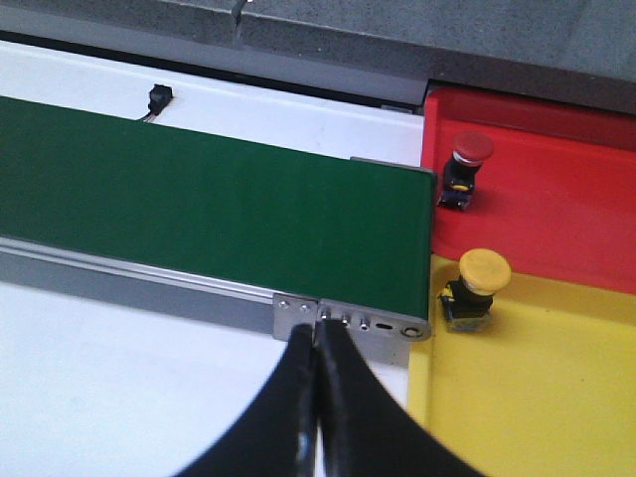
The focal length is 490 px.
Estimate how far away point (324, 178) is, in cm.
42.2
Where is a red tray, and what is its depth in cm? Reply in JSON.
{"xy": [553, 206], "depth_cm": 51.0}
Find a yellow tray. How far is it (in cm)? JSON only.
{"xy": [529, 397], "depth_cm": 38.0}
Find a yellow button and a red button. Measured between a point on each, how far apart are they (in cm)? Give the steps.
Yellow button: at (487, 273), depth ≈ 36.0 cm
Red button: at (471, 144), depth ≈ 44.9 cm
Difference across the image ≈ 11.1 cm
Depth difference = 44.9 - 36.0 = 8.9 cm
Straight-line distance = √(difference across the image² + depth difference²) = √(11.1² + 8.9²) = 14.2 cm
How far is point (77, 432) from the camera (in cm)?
34.6
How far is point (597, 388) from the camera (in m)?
0.39
